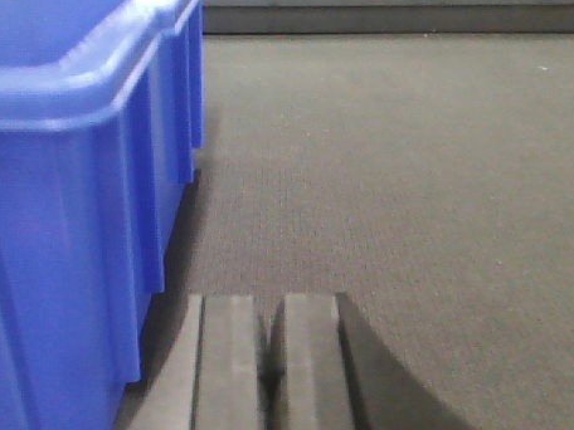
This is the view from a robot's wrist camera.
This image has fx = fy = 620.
> Is the raised dark ledge near (424, 6) nearer than 50 centimetres to the camera or not?
No
> Depth reading at the blue bin near (20, 175) (centimetres)?
20 centimetres
> The raised dark ledge near (424, 6) from the spot at pixel (382, 73), distance (centimetres)?
20 centimetres
> Tell me by how much the spot at pixel (209, 83) is farther from the camera than the spot at pixel (436, 424). (in centimetres)
63 centimetres
> Need to know how much deeper the spot at pixel (499, 166) is than the spot at pixel (405, 353). (in centimetres)
20 centimetres
> I'm trying to figure out if the spot at pixel (433, 121) or the spot at pixel (382, 73) is closer to the camera. Which?
The spot at pixel (433, 121)
